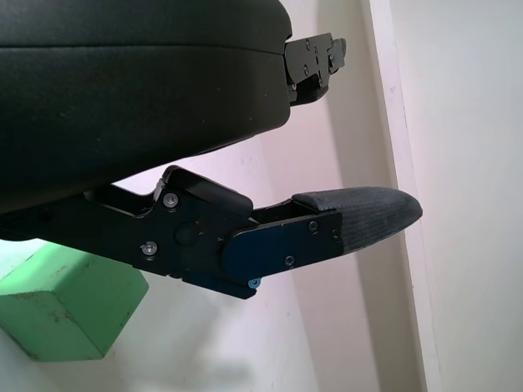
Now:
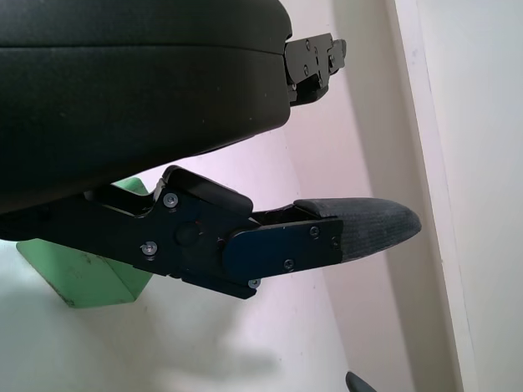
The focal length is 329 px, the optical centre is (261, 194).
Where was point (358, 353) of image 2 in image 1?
[331, 376]
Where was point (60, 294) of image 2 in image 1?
[24, 348]
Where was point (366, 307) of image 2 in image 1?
[339, 330]
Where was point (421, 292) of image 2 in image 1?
[393, 318]
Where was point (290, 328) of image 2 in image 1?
[263, 356]
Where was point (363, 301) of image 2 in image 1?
[336, 324]
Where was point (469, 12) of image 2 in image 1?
[441, 54]
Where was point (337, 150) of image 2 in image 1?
[316, 176]
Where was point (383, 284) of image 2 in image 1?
[357, 309]
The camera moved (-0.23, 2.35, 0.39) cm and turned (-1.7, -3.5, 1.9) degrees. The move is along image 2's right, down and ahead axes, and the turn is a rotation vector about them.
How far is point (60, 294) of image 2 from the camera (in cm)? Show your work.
Same point in image 1: (24, 348)
Lens distortion: small
With the camera's turn undone = (24, 348) rotated by (1.7, 3.5, -1.9) degrees = (61, 337)
Disparity in y = 337 - 294 = 43 px
Pixels from centre = 337 - 194 = 143 px
Depth = (focal length × move down - pixels from centre × move ahead) / disparity = (329 × 2.35 - 143 × 0.39) / 43 = (773.15 - 55.77) / 43 = 717.38 / 43 = 16.7 cm
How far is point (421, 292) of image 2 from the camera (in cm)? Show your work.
Same point in image 1: (393, 318)
Lens distortion: small
With the camera's turn undone = (393, 318) rotated by (1.7, 3.5, -1.9) degrees = (419, 305)
Disparity in y = 305 - 292 = 13 px
Pixels from centre = 305 - 194 = 111 px
Depth = (focal length × move down - pixels from centre × move ahead) / disparity = (329 × 2.35 - 111 × 0.39) / 13 = (773.15 - 43.29) / 13 = 729.86 / 13 = 56.1 cm
